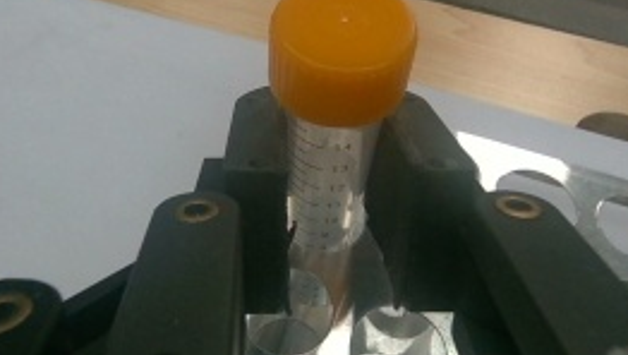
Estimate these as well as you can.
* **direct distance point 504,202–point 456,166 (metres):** 0.008
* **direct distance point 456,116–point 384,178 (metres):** 0.167
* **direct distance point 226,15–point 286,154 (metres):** 0.255
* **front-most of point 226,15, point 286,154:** point 286,154
